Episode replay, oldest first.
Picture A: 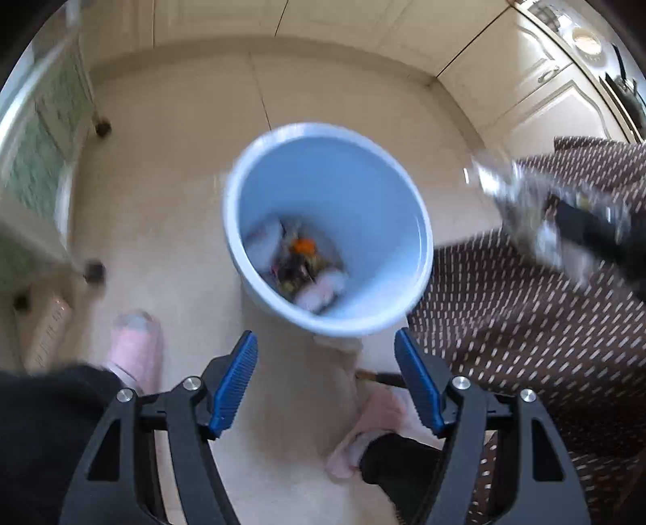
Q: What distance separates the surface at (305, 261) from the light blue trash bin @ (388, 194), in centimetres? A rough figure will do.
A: 18
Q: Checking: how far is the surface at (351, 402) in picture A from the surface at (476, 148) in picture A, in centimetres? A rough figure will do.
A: 116
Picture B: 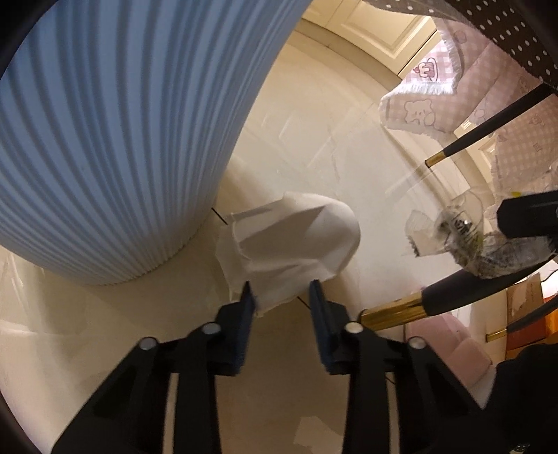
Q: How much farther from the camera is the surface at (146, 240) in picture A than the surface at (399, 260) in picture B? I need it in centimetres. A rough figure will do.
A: 19
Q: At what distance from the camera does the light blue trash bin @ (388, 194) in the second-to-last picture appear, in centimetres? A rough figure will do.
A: 33
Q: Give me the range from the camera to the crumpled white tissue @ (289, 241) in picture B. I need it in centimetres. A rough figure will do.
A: 12
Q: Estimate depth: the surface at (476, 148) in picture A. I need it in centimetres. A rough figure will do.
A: 91
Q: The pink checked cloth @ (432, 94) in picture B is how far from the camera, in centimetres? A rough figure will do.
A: 23
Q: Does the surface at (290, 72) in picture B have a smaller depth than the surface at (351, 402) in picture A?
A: Yes.
